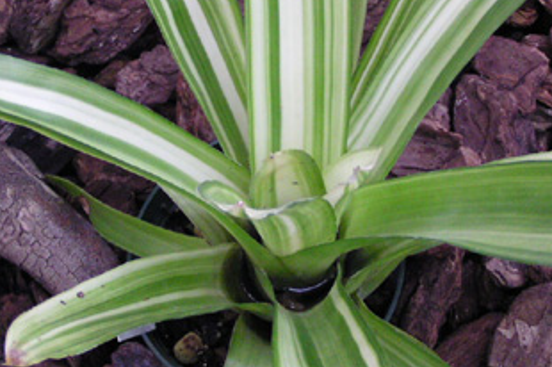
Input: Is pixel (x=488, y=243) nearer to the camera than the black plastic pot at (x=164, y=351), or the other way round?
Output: pixel (x=488, y=243)
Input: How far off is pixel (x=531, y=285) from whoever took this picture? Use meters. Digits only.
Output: 0.670
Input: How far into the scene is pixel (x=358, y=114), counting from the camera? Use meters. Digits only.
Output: 0.528
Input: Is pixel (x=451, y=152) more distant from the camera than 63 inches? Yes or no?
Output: No.
